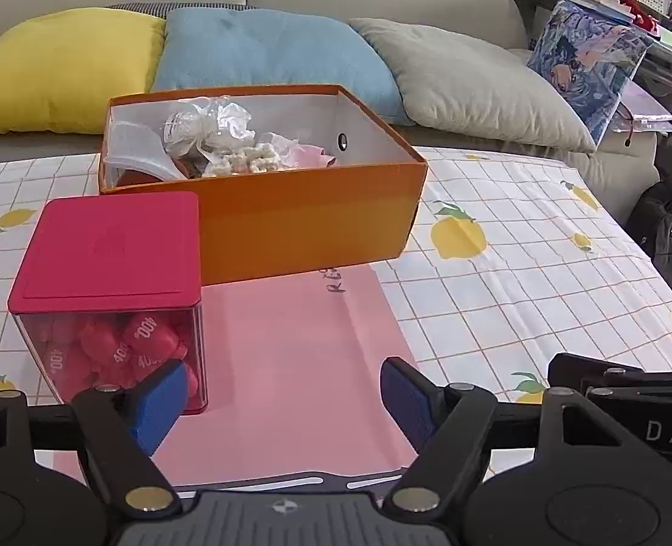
Please compute the straight-line distance between the spot at pixel (323, 111) and the spot at pixel (264, 430). Give it in millimeters. No need to be exact. Just the number.
405
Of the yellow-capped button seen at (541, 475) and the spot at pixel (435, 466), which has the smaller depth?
Not in view.
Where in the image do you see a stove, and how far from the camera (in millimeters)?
No stove in this image.
Any pink mat in view?
Yep.
Give the pixel coordinates of the orange box.
(301, 224)
